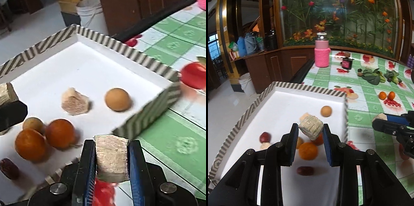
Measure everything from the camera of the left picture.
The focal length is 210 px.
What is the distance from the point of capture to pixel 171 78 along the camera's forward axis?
235 millimetres

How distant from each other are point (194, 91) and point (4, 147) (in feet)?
0.812

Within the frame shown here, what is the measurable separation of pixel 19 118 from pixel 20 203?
0.096 meters

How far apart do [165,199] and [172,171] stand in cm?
12.5

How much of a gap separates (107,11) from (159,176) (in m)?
1.763

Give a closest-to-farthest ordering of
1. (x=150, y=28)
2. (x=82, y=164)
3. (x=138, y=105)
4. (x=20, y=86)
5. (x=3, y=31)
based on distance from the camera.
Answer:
(x=82, y=164)
(x=138, y=105)
(x=20, y=86)
(x=150, y=28)
(x=3, y=31)

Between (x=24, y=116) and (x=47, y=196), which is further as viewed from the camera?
(x=24, y=116)

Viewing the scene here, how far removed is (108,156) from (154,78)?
17.1 centimetres

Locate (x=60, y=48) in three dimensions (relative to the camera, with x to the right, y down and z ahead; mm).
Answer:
(-75, -95, 365)

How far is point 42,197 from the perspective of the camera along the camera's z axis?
75 millimetres

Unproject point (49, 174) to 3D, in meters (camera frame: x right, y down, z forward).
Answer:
(-0.055, 0.073, 0.206)

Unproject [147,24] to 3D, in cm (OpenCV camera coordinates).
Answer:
(8.6, -15.2, 39.1)

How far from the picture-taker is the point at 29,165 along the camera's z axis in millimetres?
218

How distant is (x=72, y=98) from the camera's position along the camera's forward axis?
0.801 feet

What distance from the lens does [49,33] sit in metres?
2.419

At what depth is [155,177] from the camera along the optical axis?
0.088 meters

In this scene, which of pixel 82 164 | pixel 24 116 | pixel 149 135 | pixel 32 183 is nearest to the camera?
pixel 82 164

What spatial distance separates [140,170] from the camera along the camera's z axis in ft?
0.299

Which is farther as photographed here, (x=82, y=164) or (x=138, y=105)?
(x=138, y=105)

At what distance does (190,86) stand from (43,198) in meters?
0.239

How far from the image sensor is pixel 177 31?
0.367 meters

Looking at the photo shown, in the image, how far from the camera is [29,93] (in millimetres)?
307

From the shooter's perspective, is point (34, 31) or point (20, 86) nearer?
point (20, 86)
